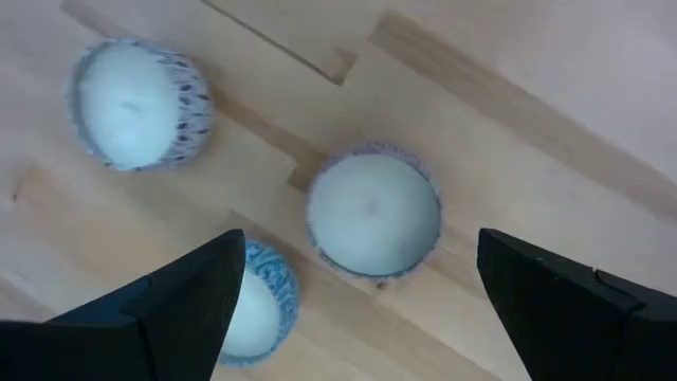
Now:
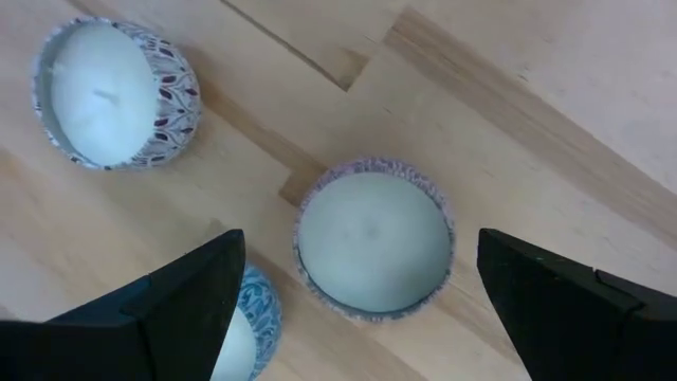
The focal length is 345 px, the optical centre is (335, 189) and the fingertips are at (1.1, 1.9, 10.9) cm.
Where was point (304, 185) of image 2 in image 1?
[309, 171]
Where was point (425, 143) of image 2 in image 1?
[413, 127]
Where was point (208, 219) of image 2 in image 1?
[226, 210]
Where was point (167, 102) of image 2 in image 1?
[186, 107]
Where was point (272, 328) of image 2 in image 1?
[291, 298]
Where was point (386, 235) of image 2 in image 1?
[385, 208]
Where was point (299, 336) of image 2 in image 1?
[314, 306]
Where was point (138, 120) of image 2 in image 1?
[160, 125]
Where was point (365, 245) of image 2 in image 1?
[368, 217]
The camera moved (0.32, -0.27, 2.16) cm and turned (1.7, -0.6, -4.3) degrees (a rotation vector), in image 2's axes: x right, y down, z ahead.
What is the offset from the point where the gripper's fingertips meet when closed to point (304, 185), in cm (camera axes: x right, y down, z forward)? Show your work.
Match in image 1: (309, 171)
Lens distortion: small
Corrected for the turn = (309, 171) rotated by (-1.7, 0.6, 4.3) degrees = (314, 179)
Shift in x = 314 − 304 = 10 px
Pixels from centre = 314 − 335 = -21 px
Depth = (focal length × move right − pixels from centre × move ahead) ÷ shift = (345 × 0.32 − (-21) × 2.16) ÷ 10 = (110.4 − (-45.36)) ÷ 10 = 155.76 ÷ 10 = 15.6 cm
Right of the camera = (x − centre x) × depth ÷ focal length = (304 − 335) × 15.6 ÷ 345 = -1.4 cm
Down from the camera = (y − centre y) × depth ÷ focal length = (185 − 189) × 15.6 ÷ 345 = -0.2 cm
Offset = (right, down, depth) − fingertips = (-1.4, -0.2, 15.6) − (1.1, 1.9, 10.9) = (-2.5, -2.1, 4.7) cm
Between the fingers? no
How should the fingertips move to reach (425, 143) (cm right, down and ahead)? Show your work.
Match in image 1: (413, 127)
Lens distortion: small
Corrected for the turn = (413, 127) rotated by (-1.7, 0.6, 4.3) degrees = (420, 143)
Shift in x = 420 − 425 = -5 px, too small to triangulate
Depth by eye ≈ 15.0 cm
Right of the camera = (x − centre x) × depth ÷ focal length = (425 − 335) × 15.0 ÷ 345 = 3.9 cm
Down from the camera = (y − centre y) × depth ÷ focal length = (143 − 189) × 15.0 ÷ 345 = -2.0 cm
Offset = (right, down, depth) − fingertips = (3.9, -2.0, 15.0) − (1.1, 1.9, 10.9) = (2.8, -3.9, 4.1) cm
Between the fingers? no
